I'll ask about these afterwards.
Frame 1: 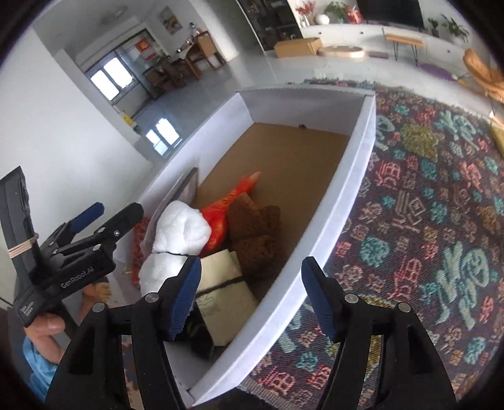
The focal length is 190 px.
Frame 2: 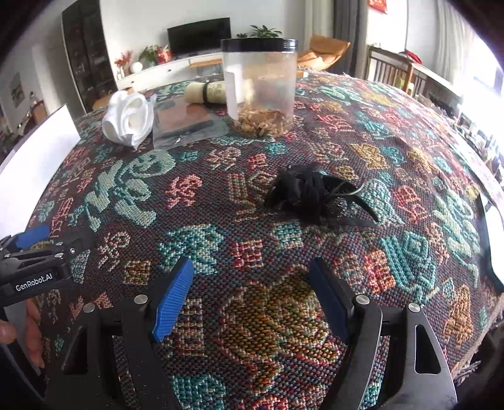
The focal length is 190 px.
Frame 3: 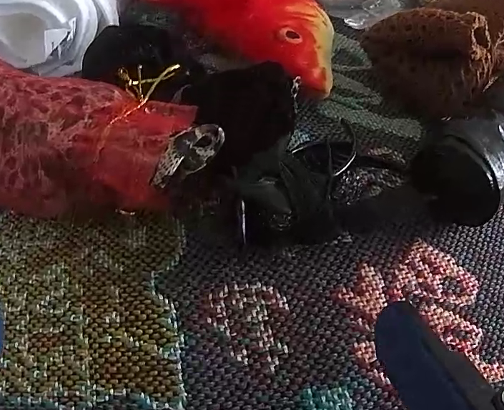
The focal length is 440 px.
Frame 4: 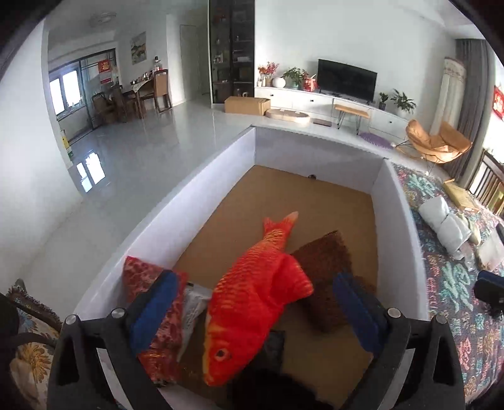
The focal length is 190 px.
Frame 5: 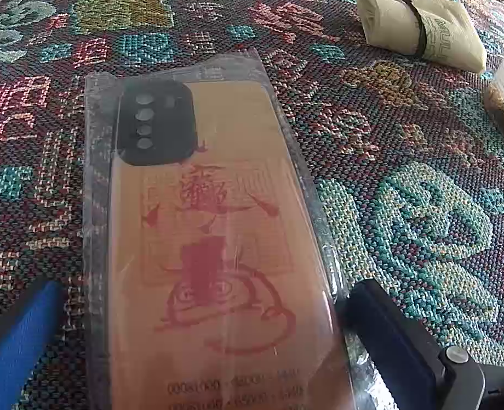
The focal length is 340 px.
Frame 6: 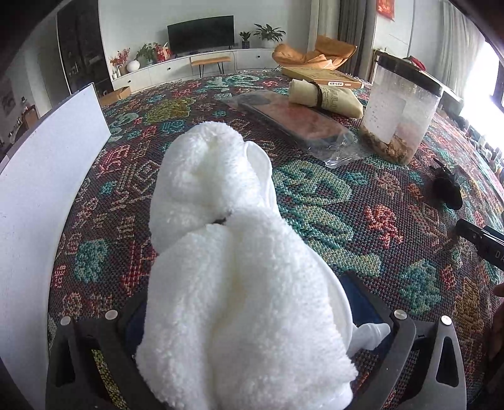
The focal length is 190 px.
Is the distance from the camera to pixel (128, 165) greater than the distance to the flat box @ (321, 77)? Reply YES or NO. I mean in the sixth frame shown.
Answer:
NO
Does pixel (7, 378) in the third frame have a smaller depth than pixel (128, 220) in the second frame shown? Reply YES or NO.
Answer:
YES
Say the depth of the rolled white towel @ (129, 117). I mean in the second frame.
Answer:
approximately 19 cm
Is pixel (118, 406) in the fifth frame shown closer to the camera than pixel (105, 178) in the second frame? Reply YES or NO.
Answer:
YES
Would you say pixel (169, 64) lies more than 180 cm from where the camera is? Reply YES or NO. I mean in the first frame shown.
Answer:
YES
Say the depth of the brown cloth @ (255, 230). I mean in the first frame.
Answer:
approximately 24 cm
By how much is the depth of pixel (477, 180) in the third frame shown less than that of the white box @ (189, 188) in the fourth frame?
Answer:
8 cm
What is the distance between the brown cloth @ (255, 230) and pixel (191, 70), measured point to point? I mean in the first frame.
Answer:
approximately 415 cm
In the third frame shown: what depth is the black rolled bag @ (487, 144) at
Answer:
approximately 16 cm
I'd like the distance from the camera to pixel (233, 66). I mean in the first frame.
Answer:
approximately 280 cm
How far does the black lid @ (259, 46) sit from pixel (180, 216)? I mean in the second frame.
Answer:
approximately 17 cm
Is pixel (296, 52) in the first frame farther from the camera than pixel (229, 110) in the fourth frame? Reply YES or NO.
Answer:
NO
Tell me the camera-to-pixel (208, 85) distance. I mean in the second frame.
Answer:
approximately 26 cm
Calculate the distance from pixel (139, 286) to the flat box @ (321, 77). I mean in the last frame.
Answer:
approximately 49 cm
